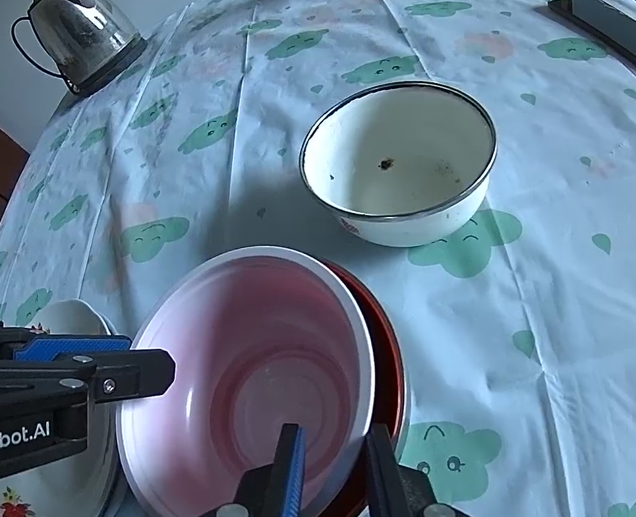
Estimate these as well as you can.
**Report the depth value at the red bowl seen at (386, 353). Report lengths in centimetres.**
Roughly 13.3 centimetres from the viewpoint.

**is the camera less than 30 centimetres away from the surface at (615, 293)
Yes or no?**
yes

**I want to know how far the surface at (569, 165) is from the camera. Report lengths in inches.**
The camera is 8.6 inches from the surface at (569, 165).

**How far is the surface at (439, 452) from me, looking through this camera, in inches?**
6.5 inches from the camera.

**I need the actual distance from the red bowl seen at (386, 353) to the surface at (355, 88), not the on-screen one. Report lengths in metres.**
It comes to 0.259 metres.

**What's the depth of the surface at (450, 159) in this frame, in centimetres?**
About 24.3 centimetres.

